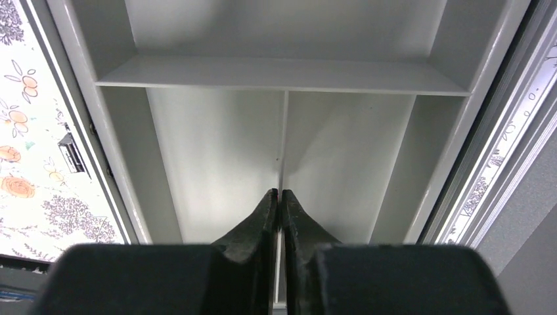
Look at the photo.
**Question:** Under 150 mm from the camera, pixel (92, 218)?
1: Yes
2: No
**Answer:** 2

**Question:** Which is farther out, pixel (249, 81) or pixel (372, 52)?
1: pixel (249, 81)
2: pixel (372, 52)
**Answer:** 2

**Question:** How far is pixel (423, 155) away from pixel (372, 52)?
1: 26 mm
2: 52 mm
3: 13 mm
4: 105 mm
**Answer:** 2

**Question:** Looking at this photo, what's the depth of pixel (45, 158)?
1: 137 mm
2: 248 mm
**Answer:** 2

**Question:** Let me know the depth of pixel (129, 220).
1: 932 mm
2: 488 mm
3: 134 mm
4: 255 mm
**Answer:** 3

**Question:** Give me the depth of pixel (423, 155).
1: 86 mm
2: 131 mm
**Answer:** 2

